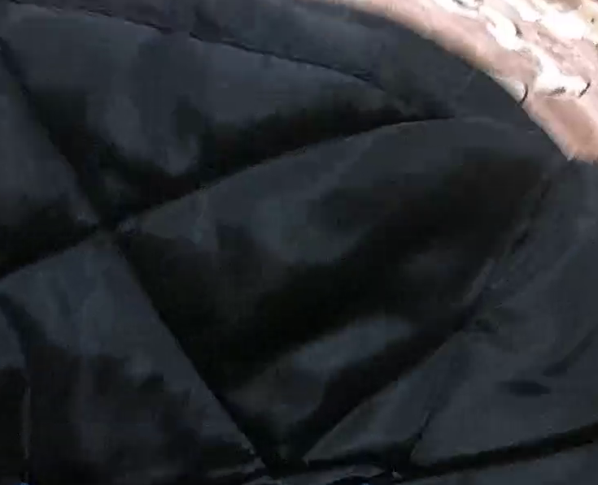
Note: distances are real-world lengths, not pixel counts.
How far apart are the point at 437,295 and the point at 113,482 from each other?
0.318 feet

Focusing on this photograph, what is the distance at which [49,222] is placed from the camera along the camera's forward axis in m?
0.12

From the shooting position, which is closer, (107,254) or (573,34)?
(107,254)

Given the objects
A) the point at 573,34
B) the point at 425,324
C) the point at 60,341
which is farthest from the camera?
the point at 573,34

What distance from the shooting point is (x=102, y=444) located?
0.11m

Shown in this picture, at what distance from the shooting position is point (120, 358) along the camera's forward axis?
11.1 centimetres

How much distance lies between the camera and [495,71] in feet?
1.36

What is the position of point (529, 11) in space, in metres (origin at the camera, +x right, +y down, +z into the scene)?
(0.342, -0.346, 0.622)

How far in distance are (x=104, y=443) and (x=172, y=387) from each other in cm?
2.2

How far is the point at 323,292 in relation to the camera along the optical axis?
0.12 m

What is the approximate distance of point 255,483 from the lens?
0.372 feet

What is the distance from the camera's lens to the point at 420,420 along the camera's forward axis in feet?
0.41

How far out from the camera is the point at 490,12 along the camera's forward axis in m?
0.51

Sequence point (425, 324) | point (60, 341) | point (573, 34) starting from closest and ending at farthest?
point (60, 341), point (425, 324), point (573, 34)

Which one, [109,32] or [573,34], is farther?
[573,34]

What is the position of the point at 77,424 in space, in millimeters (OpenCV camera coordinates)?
(-53, 43, 107)

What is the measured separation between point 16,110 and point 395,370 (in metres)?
0.12

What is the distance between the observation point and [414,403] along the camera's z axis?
0.13 metres

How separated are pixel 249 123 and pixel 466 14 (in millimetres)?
454

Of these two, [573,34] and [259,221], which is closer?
[259,221]

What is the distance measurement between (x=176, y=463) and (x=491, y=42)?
18.89 inches

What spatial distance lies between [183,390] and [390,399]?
5.3cm

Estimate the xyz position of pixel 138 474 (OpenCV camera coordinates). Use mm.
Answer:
(-38, 56, 108)
